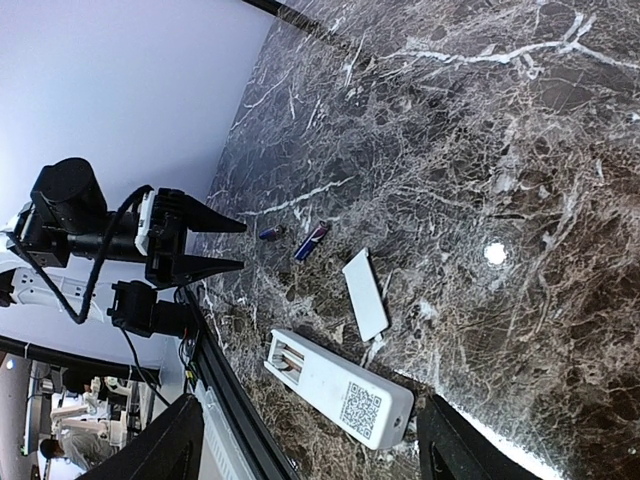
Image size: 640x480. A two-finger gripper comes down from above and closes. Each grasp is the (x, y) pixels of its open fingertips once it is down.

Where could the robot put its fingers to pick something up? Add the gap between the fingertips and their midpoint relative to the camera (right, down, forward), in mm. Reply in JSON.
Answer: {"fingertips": [[324, 426], [349, 331]], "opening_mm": 72, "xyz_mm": [18, 96, 221]}

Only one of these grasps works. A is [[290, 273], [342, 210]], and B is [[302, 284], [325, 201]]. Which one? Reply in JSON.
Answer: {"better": "A", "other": "slips"}

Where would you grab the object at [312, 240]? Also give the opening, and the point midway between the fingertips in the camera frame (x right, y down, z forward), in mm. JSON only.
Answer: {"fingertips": [[290, 272], [340, 209]], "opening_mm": 83, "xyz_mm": [3, 2, 298]}

